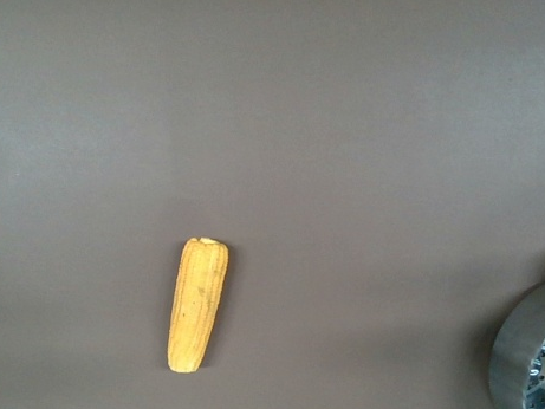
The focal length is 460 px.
The actual length of the corn is close to 15.5 cm.
The breadth of the corn is about 4.8 cm.
From the look of it, the corn is 49.4 cm from the camera.
